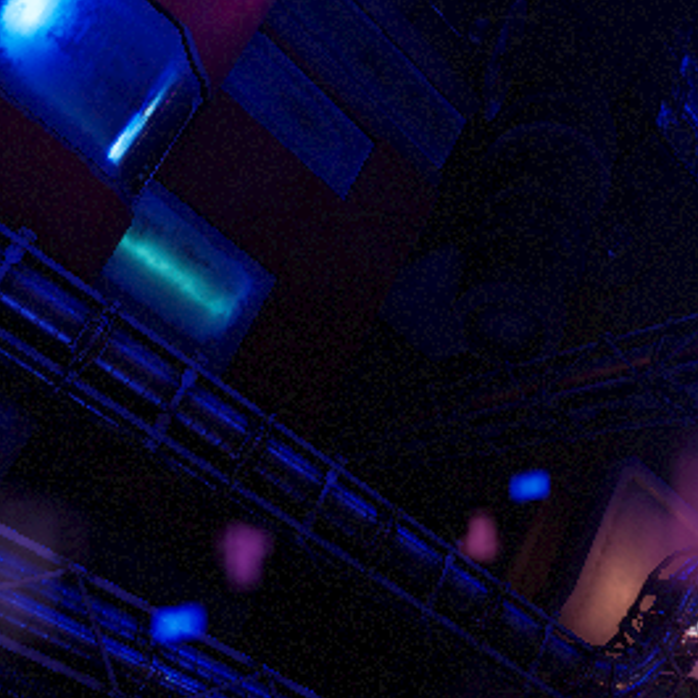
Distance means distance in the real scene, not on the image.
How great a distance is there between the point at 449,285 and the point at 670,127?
97.0 ft

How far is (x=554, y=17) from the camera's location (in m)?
60.1

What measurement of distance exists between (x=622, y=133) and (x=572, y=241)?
23.8 m

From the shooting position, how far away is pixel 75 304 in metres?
22.3

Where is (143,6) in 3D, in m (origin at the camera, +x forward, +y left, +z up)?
(27.55, 5.86, 9.36)

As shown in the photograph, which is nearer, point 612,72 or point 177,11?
point 177,11

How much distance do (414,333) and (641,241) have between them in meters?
23.9

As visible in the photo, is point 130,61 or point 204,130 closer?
point 130,61

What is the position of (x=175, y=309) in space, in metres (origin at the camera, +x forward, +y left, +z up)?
(34.32, 6.72, 1.16)

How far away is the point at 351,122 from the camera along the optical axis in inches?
1605

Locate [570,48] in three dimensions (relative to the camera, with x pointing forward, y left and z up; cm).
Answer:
(6073, -1461, 1863)

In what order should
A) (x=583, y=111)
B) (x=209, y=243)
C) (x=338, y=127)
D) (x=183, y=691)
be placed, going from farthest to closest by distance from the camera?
(x=583, y=111) → (x=338, y=127) → (x=209, y=243) → (x=183, y=691)

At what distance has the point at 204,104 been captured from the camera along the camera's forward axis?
3015 centimetres

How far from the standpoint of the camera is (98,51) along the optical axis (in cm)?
2649

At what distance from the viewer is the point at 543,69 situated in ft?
198

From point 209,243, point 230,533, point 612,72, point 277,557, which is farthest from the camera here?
point 612,72

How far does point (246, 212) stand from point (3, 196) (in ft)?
44.9

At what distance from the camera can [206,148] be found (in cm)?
3632

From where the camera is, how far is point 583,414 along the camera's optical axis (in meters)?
29.4

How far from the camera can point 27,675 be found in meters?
18.7

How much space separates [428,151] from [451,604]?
23.7 meters

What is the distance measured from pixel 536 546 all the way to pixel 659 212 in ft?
115

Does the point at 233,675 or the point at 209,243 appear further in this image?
the point at 209,243
